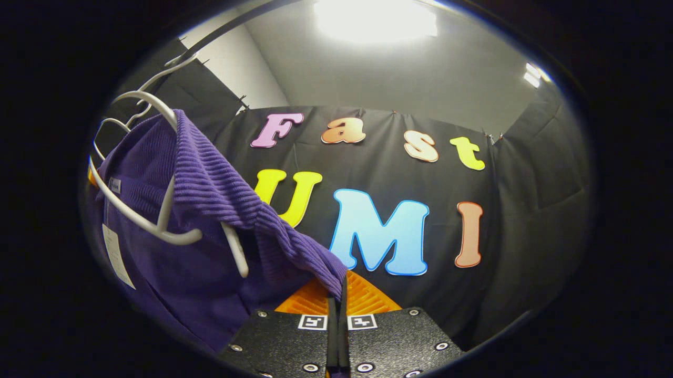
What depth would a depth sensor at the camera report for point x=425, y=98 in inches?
68.7 inches
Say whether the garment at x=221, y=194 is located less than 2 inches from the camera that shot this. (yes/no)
no
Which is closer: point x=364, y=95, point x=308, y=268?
point x=308, y=268
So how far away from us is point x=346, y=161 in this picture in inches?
29.8 inches
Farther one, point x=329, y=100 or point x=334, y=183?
point x=329, y=100
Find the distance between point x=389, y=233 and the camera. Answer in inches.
21.4 inches
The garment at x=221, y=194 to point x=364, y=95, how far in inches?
100.2 inches
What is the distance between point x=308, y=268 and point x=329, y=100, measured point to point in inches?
107.1 inches
